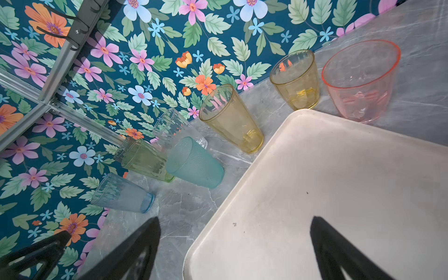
<question>If this photo were cropped to just its left half, would most of the tray @ column 335, row 168 survive the crop?
Options: yes | no</question>
<answer>no</answer>
<question>Gripper shoves the pale blue tumbler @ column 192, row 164 sideways, camera view: which way does it go, right or left?
Options: left | right</question>
<answer>left</answer>
